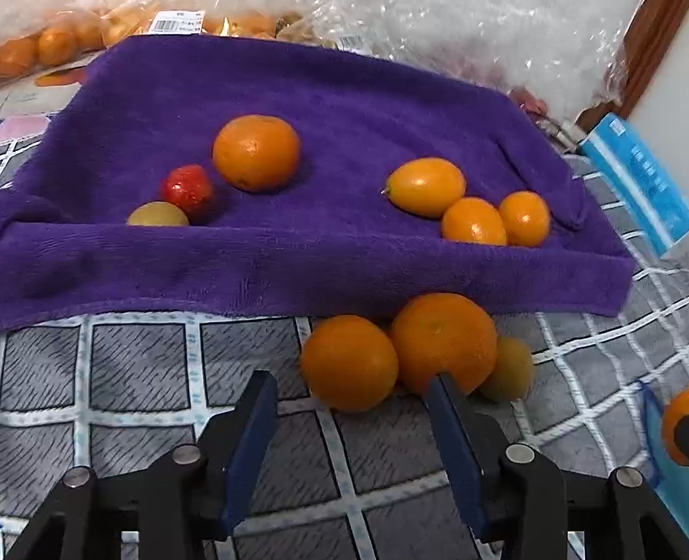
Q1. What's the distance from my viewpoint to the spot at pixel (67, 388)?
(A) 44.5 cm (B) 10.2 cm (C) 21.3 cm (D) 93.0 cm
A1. (B) 10.2 cm

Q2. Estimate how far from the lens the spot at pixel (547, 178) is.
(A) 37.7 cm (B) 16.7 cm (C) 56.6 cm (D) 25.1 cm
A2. (D) 25.1 cm

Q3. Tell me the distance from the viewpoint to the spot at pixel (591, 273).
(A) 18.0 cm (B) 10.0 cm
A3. (A) 18.0 cm

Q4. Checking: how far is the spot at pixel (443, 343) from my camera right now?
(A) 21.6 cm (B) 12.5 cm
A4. (B) 12.5 cm

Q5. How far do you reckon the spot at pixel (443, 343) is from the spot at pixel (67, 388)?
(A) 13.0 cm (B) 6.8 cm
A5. (A) 13.0 cm

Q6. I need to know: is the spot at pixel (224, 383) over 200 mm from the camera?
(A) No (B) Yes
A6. (A) No

